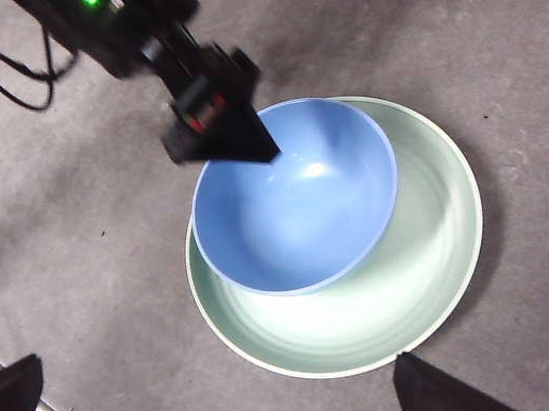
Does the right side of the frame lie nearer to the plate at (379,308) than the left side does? Yes
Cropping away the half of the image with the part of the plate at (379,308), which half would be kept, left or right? Left
